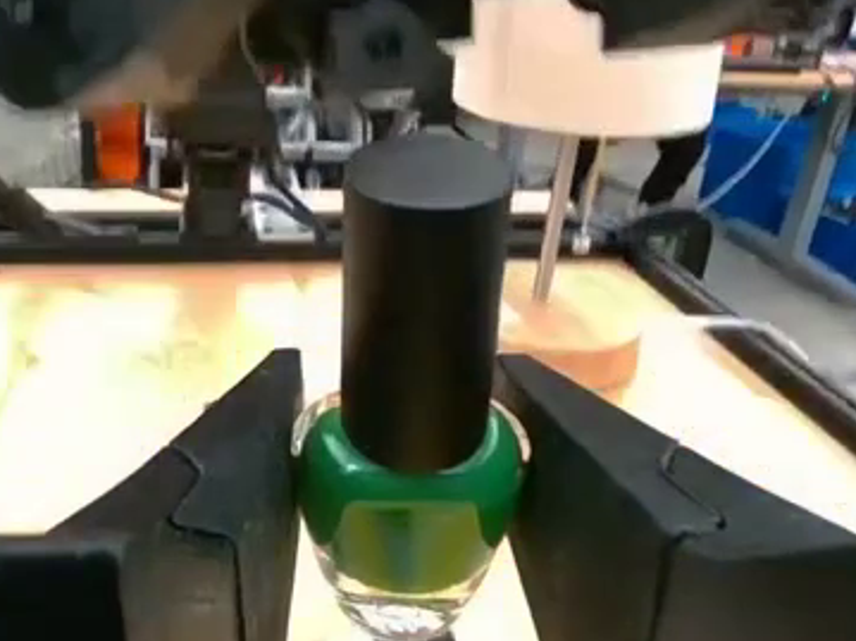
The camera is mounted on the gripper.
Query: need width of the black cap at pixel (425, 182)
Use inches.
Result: approx. 0.6 inches
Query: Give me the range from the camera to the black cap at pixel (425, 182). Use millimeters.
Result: approx. 76 millimeters
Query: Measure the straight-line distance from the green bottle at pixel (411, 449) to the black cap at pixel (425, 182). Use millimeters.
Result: approx. 28 millimeters
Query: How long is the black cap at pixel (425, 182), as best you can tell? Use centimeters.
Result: approx. 3.7 centimeters
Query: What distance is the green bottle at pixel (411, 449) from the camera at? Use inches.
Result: approx. 3.2 inches
